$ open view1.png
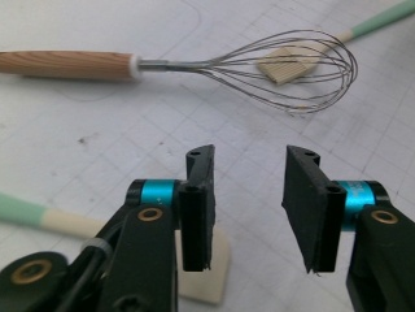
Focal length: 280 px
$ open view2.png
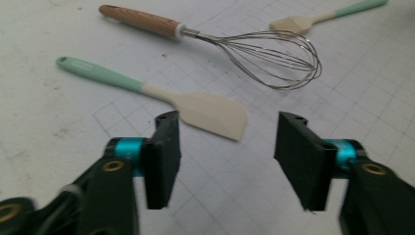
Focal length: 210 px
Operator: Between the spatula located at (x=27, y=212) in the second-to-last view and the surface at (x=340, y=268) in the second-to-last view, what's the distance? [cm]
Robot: 17.8
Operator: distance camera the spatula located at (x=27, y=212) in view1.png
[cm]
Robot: 16.4
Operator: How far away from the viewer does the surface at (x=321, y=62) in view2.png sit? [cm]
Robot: 24.2
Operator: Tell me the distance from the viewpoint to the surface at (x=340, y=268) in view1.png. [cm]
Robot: 15.2
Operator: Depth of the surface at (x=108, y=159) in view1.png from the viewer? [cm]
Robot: 18.5
